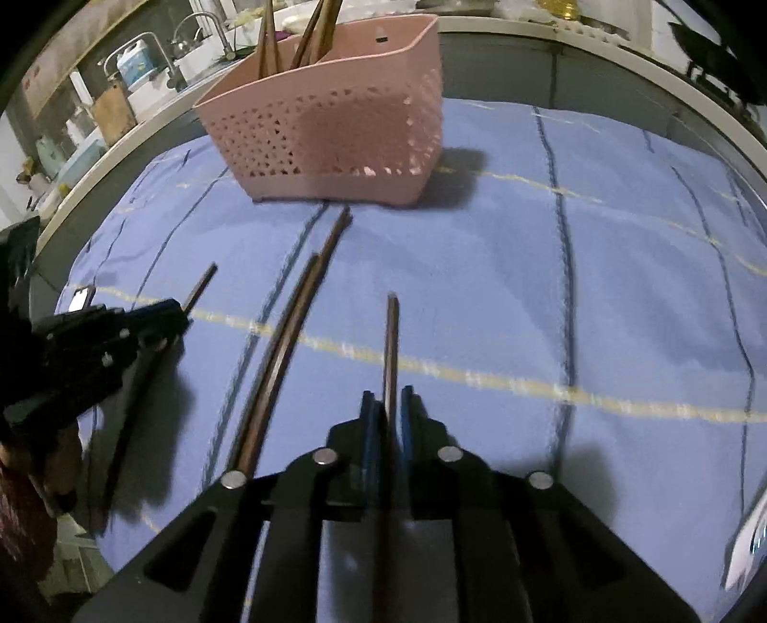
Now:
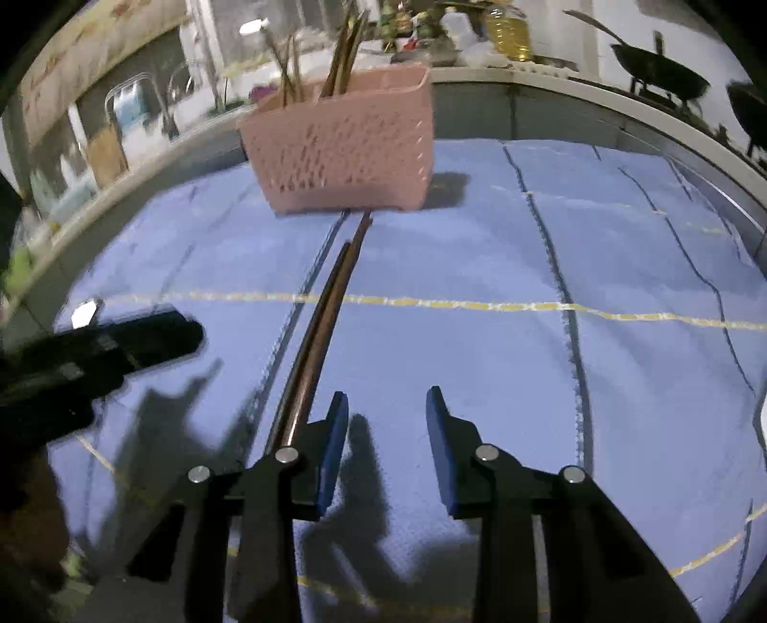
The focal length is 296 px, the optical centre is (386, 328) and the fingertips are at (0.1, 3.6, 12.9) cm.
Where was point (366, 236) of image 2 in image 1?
[339, 246]
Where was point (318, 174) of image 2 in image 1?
[291, 159]
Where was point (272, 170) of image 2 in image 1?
[238, 153]
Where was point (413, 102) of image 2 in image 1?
[402, 72]
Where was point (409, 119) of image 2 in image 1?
[396, 94]
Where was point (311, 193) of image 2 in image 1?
[286, 181]
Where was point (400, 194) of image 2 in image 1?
[388, 189]
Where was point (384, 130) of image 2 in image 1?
[365, 108]
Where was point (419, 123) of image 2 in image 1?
[408, 100]
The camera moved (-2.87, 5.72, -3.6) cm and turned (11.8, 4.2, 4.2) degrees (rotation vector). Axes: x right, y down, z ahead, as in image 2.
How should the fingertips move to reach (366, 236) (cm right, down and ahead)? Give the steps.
In image 1: (339, 246)
Lens distortion: small
With the camera's turn undone = (339, 246) rotated by (-11.8, -4.2, -4.2) degrees = (315, 313)
Parallax in y = 313 - 236 = 77 px
Pixels from centre = 313 - 328 = -15 px
Depth = (focal length * move down - pixels from centre * move ahead) / parallax = (296 * 5.72 - (-15) * (-3.6)) / 77 = (1693.12 - 54) / 77 = 1639.12 / 77 = 21.3 cm
Right of the camera ≈ -1.5 cm
Down from the camera ≈ -6.9 cm
Offset = (right, down, depth) - fingertips = (-1.5, -6.9, 21.3) - (0.1, 3.6, 12.9) = (-1.6, -10.5, 8.4) cm
If I closed now, would that point be between the fingertips? no
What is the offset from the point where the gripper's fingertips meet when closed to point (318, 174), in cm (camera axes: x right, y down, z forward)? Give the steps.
In image 1: (291, 159)
Lens distortion: noticeable, but triangulation still works here
With the camera's turn undone = (291, 159) rotated by (-11.8, -4.2, -4.2) degrees = (267, 236)
Parallax in y = 236 - 174 = 62 px
Pixels from centre = 236 - 328 = -92 px
Depth = (focal length * move down - pixels from centre * move ahead) / parallax = (296 * 5.72 - (-92) * (-3.6)) / 62 = (1693.12 - 331.2) / 62 = 1361.92 / 62 = 22.0 cm
Right of the camera ≈ -5.6 cm
Down from the camera ≈ -13.0 cm
Offset = (right, down, depth) - fingertips = (-5.6, -13.0, 22.0) - (0.1, 3.6, 12.9) = (-5.7, -16.6, 9.1) cm
If I closed now, would that point be between the fingertips? no
